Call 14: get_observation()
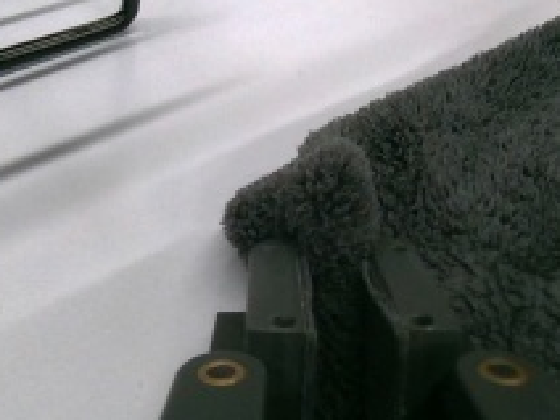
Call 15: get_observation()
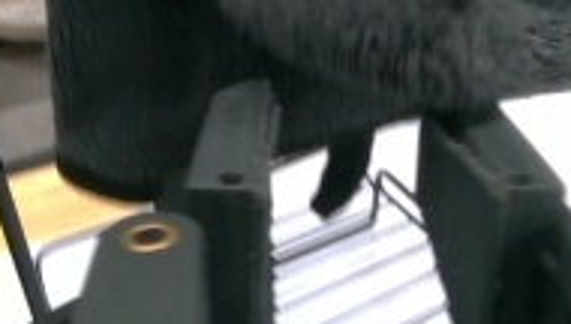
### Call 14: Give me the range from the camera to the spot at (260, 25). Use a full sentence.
The photo places the spot at (260, 25) at a depth of 6.2 inches.

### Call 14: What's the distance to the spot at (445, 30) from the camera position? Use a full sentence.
Seen from the camera, the spot at (445, 30) lies at a depth of 6.9 inches.

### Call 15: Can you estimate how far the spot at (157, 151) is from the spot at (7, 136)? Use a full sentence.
A straight line from the spot at (7, 136) to the spot at (157, 151) would be 57.1 inches long.

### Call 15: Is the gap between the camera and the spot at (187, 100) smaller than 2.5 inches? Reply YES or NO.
NO

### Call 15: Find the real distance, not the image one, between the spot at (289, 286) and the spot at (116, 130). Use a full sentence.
The real-world distance between the spot at (289, 286) and the spot at (116, 130) is approximately 9.7 inches.

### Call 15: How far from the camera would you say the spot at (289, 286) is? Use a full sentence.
The range from the camera to the spot at (289, 286) is 14.6 inches.

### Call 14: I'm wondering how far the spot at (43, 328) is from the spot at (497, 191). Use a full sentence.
Measured point to point, the spot at (497, 191) and the spot at (43, 328) are 3.4 inches apart.

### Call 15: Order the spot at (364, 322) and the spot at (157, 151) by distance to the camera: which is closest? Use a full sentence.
Of the spot at (364, 322) and the spot at (157, 151), the one in front from the camera's view is the spot at (157, 151).

